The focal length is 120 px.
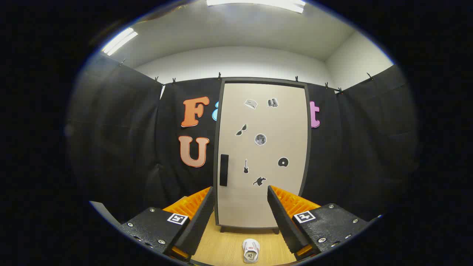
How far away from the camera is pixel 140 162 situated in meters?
0.819

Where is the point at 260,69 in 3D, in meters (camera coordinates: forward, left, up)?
(1.214, -0.246, 0.933)

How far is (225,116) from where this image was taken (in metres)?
0.466

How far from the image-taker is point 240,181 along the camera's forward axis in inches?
17.62

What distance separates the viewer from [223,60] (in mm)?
1223

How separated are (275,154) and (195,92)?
1062mm

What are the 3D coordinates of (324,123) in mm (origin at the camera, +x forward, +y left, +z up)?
(988, -849, 168)

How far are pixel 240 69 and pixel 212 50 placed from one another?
62.5cm

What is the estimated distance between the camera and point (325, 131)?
984 millimetres

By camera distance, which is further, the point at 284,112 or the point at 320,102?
the point at 320,102

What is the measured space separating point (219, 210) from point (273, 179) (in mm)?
301

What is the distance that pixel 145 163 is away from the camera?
2.865ft

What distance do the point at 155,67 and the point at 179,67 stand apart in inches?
24.12

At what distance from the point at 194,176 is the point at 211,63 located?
148.3cm

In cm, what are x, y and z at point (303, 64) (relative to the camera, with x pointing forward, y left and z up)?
(122.5, -89.8, 119.1)

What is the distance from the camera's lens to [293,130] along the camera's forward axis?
42.9 centimetres

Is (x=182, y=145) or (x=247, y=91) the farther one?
(x=182, y=145)

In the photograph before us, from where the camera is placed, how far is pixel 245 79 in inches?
18.32

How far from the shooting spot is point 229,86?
1.548ft

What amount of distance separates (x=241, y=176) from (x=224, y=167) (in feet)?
0.253

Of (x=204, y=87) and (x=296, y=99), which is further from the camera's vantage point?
(x=204, y=87)
